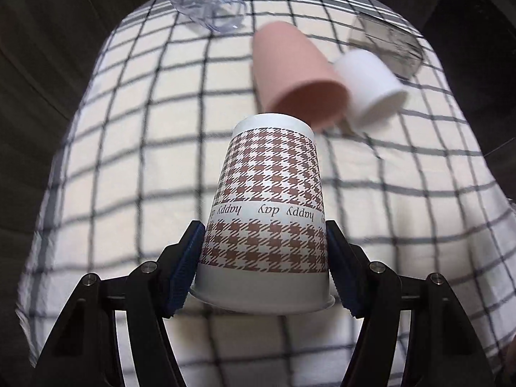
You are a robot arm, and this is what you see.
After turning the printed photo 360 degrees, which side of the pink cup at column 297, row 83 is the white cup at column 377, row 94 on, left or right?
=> right
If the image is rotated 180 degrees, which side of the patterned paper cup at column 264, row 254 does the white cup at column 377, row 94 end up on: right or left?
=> left
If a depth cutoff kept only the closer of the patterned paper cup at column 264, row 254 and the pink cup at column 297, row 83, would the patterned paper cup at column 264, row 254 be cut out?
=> no
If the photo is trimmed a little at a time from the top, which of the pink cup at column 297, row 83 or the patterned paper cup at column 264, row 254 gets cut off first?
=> the pink cup
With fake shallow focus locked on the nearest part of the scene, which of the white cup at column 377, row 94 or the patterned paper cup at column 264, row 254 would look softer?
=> the white cup
